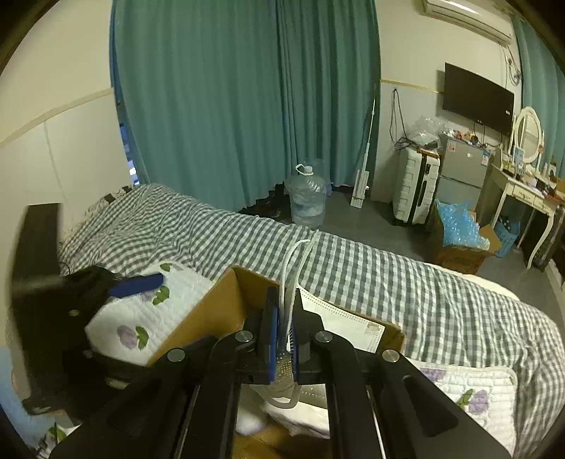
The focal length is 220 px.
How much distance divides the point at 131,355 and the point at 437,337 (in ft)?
1.67

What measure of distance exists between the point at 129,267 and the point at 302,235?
1.278ft

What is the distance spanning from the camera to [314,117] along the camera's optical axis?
6.014 feet

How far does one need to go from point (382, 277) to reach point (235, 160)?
139.9 cm

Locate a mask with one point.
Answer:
[343,325]

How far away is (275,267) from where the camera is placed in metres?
0.41

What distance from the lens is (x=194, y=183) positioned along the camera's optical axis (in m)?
1.23

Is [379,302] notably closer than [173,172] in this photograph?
Yes

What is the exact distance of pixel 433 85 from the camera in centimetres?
111.4

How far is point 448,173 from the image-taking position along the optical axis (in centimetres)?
117.5

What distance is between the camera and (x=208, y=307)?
0.803 feet

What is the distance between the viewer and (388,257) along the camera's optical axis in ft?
1.29

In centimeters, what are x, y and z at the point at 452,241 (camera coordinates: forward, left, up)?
(100.6, -101.4, -2.9)

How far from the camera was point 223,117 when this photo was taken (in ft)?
4.11

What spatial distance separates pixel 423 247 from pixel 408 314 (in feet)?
4.55

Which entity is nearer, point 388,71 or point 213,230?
point 213,230

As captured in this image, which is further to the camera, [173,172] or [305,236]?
[173,172]

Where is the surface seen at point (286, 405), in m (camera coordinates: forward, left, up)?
(0.130, -0.003, -0.128)
